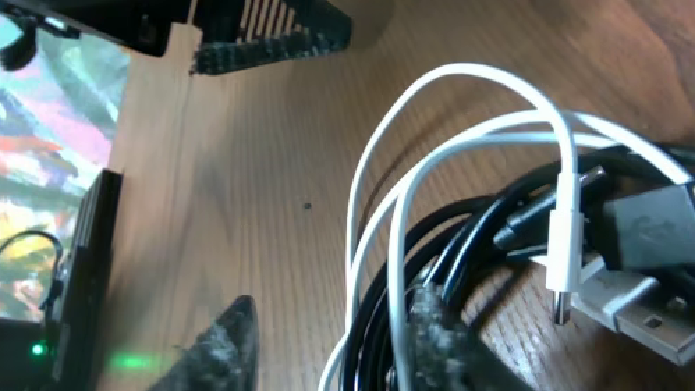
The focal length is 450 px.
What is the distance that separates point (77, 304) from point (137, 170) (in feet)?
0.454

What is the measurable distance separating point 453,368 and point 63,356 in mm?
377

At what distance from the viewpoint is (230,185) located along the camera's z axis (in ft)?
0.902

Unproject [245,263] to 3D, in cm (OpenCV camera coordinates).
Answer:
(-5.2, 3.5, 23.0)

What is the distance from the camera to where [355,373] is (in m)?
0.130

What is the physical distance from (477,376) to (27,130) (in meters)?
1.019

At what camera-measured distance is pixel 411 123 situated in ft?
0.572

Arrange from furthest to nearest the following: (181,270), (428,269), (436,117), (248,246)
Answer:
(181,270), (248,246), (436,117), (428,269)

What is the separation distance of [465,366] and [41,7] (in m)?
0.130

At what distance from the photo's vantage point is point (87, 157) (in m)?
0.918

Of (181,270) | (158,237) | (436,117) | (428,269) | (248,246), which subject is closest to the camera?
(428,269)

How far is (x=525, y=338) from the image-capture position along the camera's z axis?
0.118 metres

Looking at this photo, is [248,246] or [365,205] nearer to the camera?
[365,205]

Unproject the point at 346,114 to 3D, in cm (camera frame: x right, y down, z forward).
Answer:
(-0.1, -3.7, 20.8)

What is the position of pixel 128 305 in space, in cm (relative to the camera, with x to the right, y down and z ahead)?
(-16.4, 8.3, 33.3)

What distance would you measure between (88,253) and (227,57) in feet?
0.956

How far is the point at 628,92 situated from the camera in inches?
4.67

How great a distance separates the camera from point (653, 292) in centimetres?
9.5

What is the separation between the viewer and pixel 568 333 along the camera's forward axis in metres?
0.111

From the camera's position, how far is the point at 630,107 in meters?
0.117

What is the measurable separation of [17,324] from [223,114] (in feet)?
0.768

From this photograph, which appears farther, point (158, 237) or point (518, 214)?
point (158, 237)

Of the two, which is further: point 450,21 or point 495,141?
point 450,21
